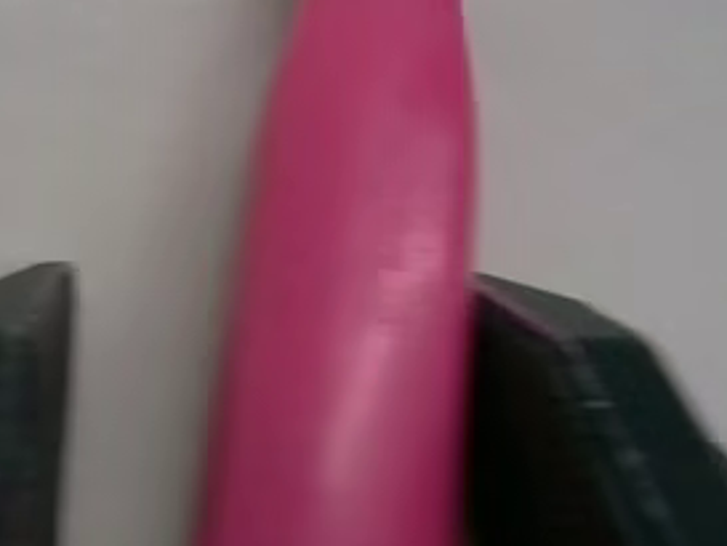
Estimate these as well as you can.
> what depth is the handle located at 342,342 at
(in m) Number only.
0.08
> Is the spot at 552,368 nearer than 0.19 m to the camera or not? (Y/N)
Y
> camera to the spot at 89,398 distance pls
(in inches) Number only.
3
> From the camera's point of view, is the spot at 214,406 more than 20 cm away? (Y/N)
N
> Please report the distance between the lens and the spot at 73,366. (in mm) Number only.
89
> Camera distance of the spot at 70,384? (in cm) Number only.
9
